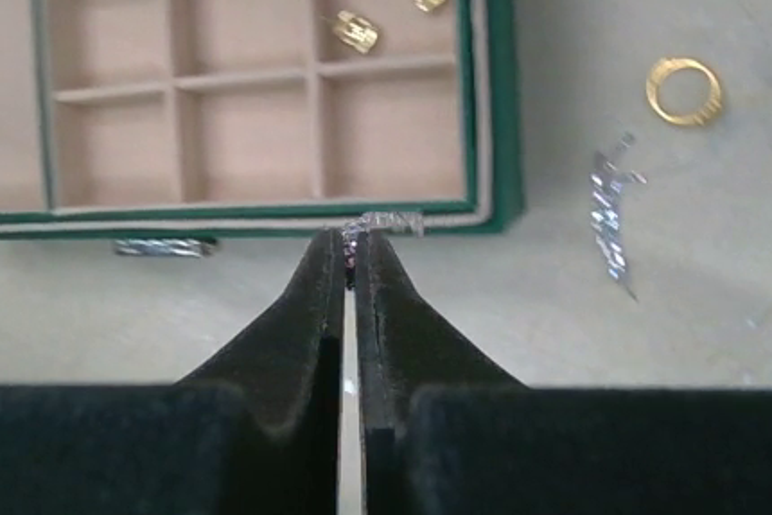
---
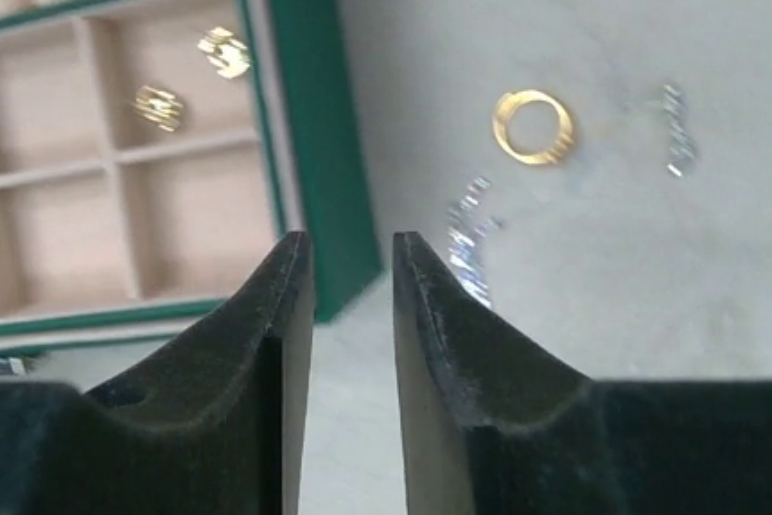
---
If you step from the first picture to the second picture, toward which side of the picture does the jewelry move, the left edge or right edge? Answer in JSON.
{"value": "left edge"}

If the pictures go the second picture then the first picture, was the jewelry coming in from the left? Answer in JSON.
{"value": "yes"}

